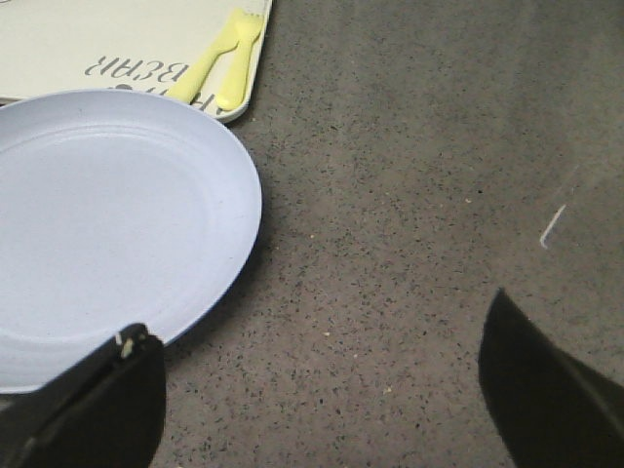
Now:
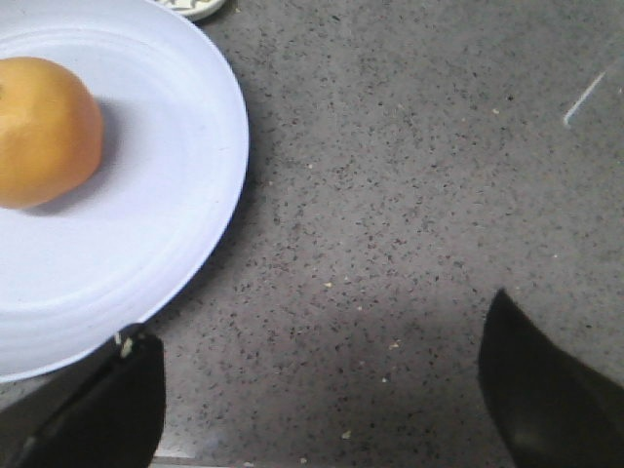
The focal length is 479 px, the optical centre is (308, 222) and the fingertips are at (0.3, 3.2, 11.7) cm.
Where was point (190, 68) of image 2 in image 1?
[214, 155]
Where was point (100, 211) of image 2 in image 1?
[128, 262]
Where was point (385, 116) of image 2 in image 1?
[375, 201]
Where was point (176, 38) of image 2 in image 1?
[204, 133]
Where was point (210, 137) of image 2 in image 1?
[227, 209]
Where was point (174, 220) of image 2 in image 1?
[192, 273]
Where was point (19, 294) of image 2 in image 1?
[48, 329]
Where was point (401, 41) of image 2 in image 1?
[387, 146]
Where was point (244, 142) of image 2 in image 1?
[257, 210]
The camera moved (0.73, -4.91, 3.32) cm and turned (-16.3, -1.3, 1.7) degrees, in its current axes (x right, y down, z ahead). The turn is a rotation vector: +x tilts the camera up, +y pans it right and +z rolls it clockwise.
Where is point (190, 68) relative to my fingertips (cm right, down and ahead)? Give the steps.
Same point in image 1: (214, 155)
Lens distortion: small
With the camera's turn undone = (214, 155) rotated by (16.3, 1.3, -1.7) degrees = (214, 10)
Disparity in y = 10 − 68 = -58 px
Pixels from centre = 10 − 222 = -212 px
Depth = (focal length × move down − pixels from centre × move ahead) ÷ disparity = (479 × (-4.91) − (-212) × 3.32) ÷ (-58) = (-2351.89 − (-703.84)) ÷ (-58) = -1648.05 ÷ (-58) = 28.4 cm
Right of the camera = (x − centre x) × depth ÷ focal length = (190 − 308) × 28.4 ÷ 479 = -7.0 cm
Down from the camera = (y − centre y) × depth ÷ focal length = (68 − 222) × 28.4 ÷ 479 = -9.1 cm
From the fingertips = (right, down, depth) − fingertips = (-7.0, -9.1, 28.4) − (0.3, 3.2, 11.7) = (-7.3, -12.3, 16.7) cm
Would the fingertips close on that exact spot? no
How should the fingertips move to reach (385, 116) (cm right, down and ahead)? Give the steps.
Same point in image 1: (375, 201)
Lens distortion: small
With the camera's turn undone = (375, 201) rotated by (16.3, 1.3, -1.7) degrees = (387, 56)
Disparity in y = 56 − 116 = -60 px
Pixels from centre = 56 − 222 = -166 px
Depth = (focal length × move down − pixels from centre × move ahead) ÷ disparity = (479 × (-4.91) − (-166) × 3.32) ÷ (-60) = (-2351.89 − (-551.12)) ÷ (-60) = -1800.77 ÷ (-60) = 30.0 cm
Right of the camera = (x − centre x) × depth ÷ focal length = (385 − 308) × 30.0 ÷ 479 = 4.8 cm
Down from the camera = (y − centre y) × depth ÷ focal length = (116 − 222) × 30.0 ÷ 479 = -6.6 cm
From the fingertips = (right, down, depth) − fingertips = (4.8, -6.6, 30.0) − (0.3, 3.2, 11.7) = (4.5, -9.8, 18.3) cm
Would the fingertips close on that exact spot? no
